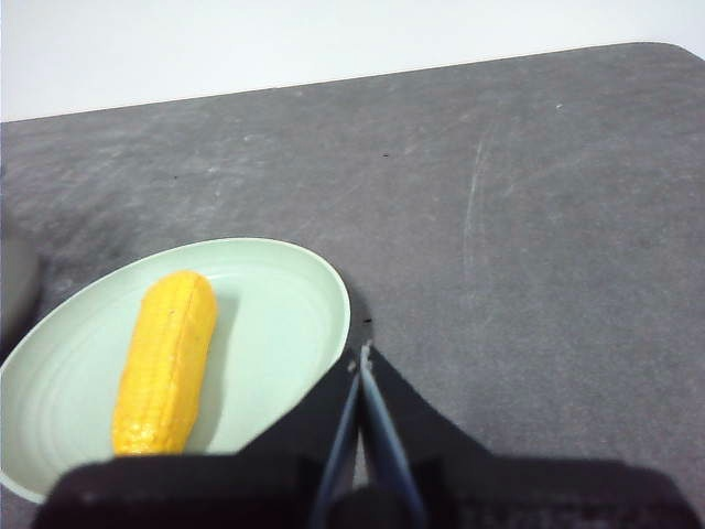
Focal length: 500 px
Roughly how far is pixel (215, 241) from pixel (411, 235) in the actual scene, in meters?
Approximately 0.148 m.
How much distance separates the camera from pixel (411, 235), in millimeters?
384 mm, roughly.
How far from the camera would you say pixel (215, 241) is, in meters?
Roughly 0.366 m.
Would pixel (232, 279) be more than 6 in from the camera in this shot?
Yep.
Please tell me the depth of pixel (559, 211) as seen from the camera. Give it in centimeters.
I'd estimate 38.2 cm.
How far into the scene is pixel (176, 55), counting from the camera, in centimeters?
The depth is 75.1 cm.
